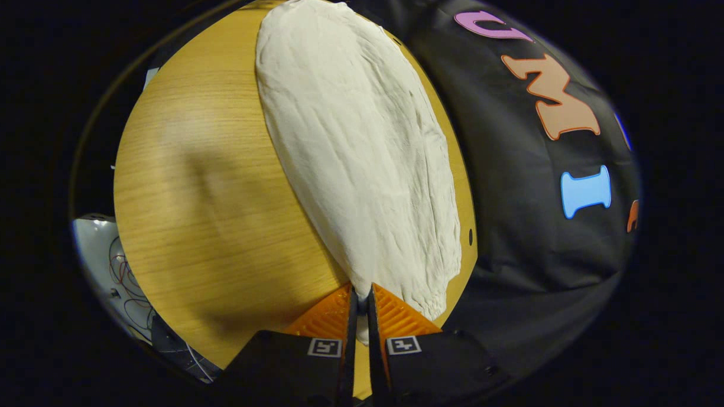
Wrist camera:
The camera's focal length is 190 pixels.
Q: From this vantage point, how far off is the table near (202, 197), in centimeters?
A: 7.1 centimeters
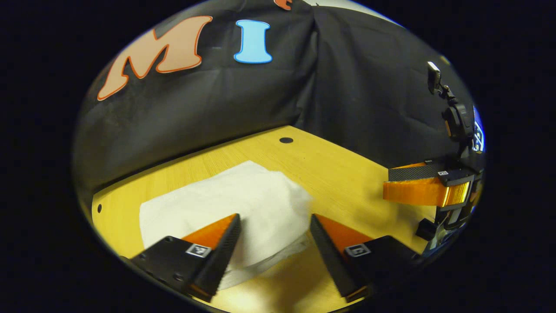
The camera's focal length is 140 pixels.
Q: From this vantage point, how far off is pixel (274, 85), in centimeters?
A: 48.6 centimeters
